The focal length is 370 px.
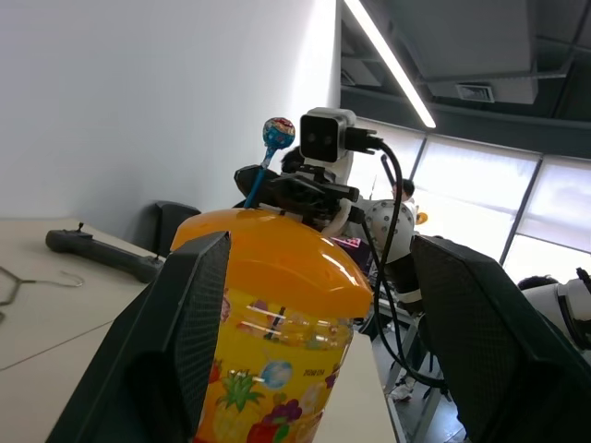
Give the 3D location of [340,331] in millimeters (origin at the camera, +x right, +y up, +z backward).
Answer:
(27, -65, -214)

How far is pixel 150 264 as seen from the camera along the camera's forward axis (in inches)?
29.04

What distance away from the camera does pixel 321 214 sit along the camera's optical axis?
303 millimetres

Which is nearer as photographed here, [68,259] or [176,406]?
[176,406]

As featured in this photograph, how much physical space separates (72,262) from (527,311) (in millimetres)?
807

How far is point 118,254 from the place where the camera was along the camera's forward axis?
29.57 inches

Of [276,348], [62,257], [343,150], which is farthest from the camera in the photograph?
[62,257]

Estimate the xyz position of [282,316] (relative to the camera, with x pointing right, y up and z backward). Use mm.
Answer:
(-7, -51, -197)

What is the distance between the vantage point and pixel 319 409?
222 millimetres

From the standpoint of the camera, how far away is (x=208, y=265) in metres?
0.080

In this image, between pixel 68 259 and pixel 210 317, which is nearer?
pixel 210 317

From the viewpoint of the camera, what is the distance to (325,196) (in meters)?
0.305

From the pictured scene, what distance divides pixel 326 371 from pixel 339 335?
0.023m

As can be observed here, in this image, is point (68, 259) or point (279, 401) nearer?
point (279, 401)

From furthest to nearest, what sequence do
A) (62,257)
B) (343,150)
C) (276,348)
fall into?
(62,257), (343,150), (276,348)

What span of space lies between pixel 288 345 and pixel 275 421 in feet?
0.160

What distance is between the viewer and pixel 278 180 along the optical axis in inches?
11.45

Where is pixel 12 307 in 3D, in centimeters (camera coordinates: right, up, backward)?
(-37.6, -11.4, -47.8)

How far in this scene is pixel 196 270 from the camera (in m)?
0.073

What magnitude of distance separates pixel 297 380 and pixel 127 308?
0.162 m

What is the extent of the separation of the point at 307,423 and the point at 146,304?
190mm

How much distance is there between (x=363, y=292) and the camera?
21.7 centimetres
